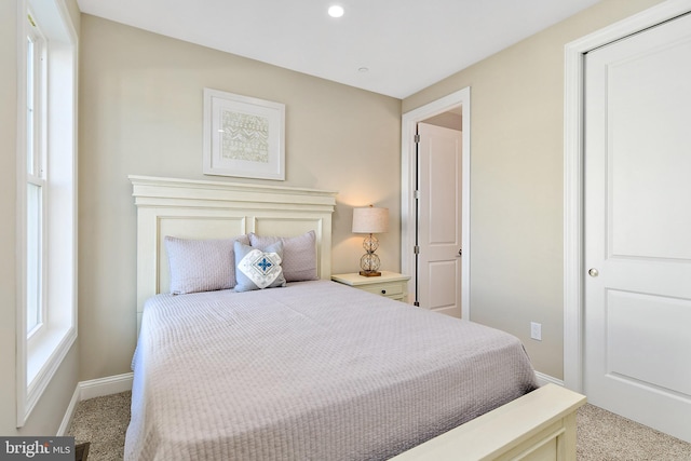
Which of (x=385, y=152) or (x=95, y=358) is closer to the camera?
(x=95, y=358)

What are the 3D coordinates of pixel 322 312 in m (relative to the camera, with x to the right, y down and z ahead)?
(-0.12, 0.42, 1.74)

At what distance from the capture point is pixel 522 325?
2.58m

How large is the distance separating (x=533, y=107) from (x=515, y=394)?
2.07 meters

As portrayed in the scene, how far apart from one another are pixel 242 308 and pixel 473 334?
3.78ft

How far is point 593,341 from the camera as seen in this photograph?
7.20ft

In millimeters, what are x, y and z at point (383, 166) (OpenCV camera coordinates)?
(409, -680, 3625)

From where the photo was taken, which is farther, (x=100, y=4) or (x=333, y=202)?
(x=333, y=202)

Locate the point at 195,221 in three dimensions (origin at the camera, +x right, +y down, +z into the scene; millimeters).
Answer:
(-1121, -65, 2545)

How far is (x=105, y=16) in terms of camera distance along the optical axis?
2.30 metres

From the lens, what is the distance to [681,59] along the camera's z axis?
1827 mm

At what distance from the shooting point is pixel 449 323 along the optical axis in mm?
1560

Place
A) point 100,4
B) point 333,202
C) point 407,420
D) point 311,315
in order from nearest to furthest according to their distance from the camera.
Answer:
point 407,420, point 311,315, point 100,4, point 333,202

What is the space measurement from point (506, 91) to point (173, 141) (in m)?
2.61

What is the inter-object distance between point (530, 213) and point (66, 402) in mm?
3204

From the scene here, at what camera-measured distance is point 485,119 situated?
2854 mm

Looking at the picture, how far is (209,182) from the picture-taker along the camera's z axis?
2.55m

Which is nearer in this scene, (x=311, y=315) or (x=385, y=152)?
(x=311, y=315)

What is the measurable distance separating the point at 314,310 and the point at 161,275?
1.31 metres

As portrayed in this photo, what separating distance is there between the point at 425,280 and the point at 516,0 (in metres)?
2.52

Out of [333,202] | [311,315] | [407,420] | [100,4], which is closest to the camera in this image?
[407,420]

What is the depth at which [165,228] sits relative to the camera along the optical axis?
2.43 metres

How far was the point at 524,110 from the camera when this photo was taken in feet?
8.41
